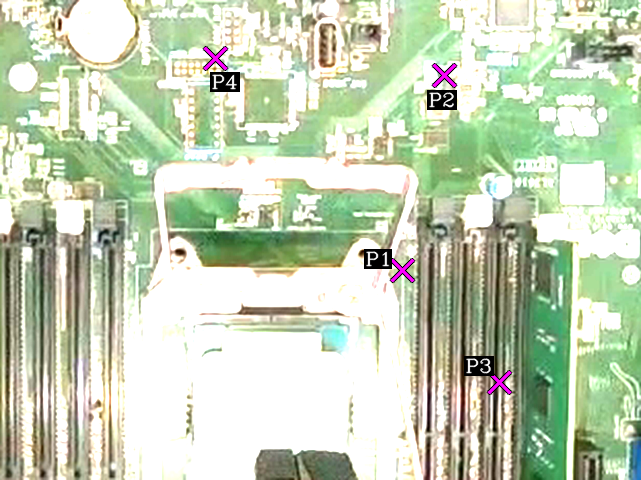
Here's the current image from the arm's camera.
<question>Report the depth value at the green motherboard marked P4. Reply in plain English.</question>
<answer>The picture puts the green motherboard marked P4 at a depth of 241 mm.</answer>
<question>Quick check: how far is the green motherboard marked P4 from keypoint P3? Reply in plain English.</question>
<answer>The green motherboard marked P4 and keypoint P3 sit about 131 mm from each other.</answer>
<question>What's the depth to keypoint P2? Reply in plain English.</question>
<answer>The estimated depth of keypoint P2 from the camera is 250 mm.</answer>
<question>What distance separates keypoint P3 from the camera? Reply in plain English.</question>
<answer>Along the camera's viewing axis, keypoint P3 is 258 mm out.</answer>
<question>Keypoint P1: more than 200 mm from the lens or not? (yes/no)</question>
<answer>yes</answer>
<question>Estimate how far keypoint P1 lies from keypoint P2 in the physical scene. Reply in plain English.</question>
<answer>The actual distance between keypoint P2 and keypoint P1 is close to 61 mm.</answer>
